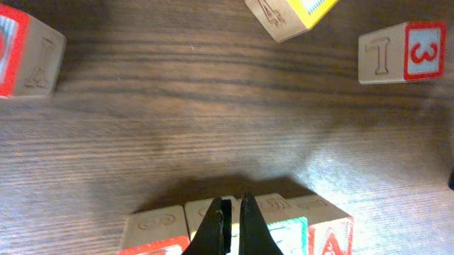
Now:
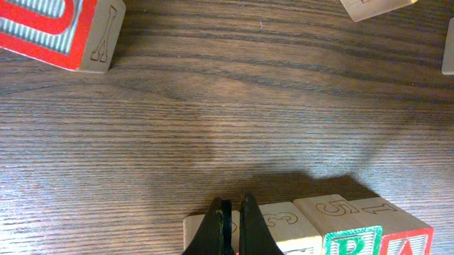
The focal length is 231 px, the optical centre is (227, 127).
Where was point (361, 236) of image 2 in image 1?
[288, 227]
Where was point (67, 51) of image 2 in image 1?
[0, 81]
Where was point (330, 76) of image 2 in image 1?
[261, 89]
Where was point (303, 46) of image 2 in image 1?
[233, 64]
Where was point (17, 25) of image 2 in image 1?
out of view
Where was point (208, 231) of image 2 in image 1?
on the gripper
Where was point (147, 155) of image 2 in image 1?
[93, 169]
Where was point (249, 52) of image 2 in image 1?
[184, 71]
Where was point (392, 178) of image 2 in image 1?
[328, 176]
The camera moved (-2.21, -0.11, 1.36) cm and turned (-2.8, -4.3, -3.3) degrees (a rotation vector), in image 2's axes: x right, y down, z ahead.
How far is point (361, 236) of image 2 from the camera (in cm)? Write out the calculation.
Match in image 1: (288, 227)
Lens distortion: small
Corrected for the turn = (288, 227) rotated by (2.8, 4.3, 3.3) degrees = (300, 220)
Shift in x = 300 - 361 = -61 px
Pixels from centre = 300 - 227 = 73 px
Depth = (focal length × move right - pixels from centre × move ahead) / shift = (231 × (-2.21) - 73 × 1.36) / (-61) = (-510.51 - 99.28) / (-61) = -609.79 / (-61) = 10.0 cm
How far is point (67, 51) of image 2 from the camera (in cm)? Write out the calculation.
Match in image 1: (0, 81)
Lens distortion: small
Corrected for the turn = (0, 81) rotated by (2.8, 4.3, 3.3) degrees = (32, 61)
Shift in x = 32 - 67 = -35 px
Pixels from centre = 32 - 227 = -195 px
Depth = (focal length × move right - pixels from centre × move ahead) / shift = (231 × (-2.21) - (-195) × 1.36) / (-35) = (-510.51 - (-265.2)) / (-35) = -245.31 / (-35) = 7.0 cm
